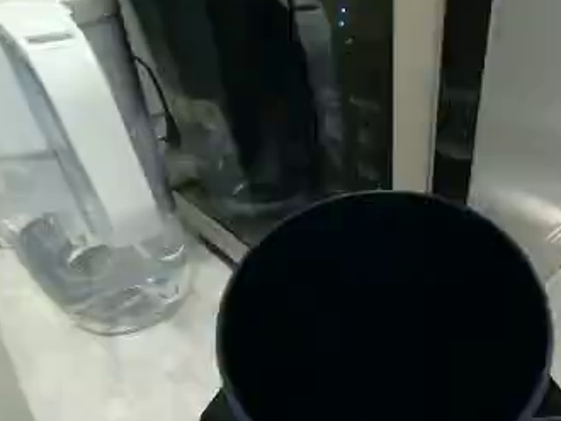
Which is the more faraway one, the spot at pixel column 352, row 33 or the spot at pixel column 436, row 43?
The spot at pixel column 352, row 33
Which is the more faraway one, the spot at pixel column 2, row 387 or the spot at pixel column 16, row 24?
The spot at pixel column 2, row 387
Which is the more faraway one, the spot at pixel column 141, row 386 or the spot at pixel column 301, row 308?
The spot at pixel column 141, row 386
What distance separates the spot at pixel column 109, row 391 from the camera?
0.340 metres
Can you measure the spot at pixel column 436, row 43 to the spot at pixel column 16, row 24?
0.210 metres
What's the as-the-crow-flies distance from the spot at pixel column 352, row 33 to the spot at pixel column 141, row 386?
0.300 metres
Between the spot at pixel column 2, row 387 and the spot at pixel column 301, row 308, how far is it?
0.766 metres
